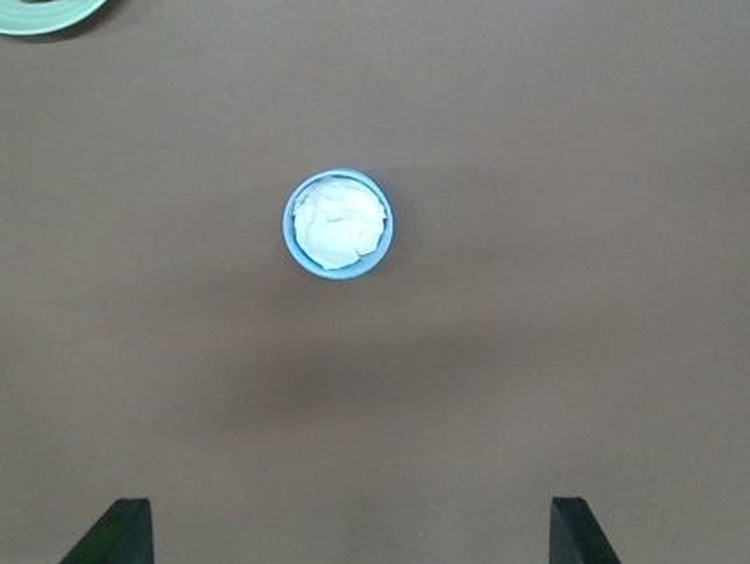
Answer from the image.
Looking at the picture, what's the actual width of the short muted blue cup @ (377, 254)?
Answer: 8.3 centimeters
Tell me the distance from the camera to the short muted blue cup @ (377, 254).
Answer: 50.5 centimeters
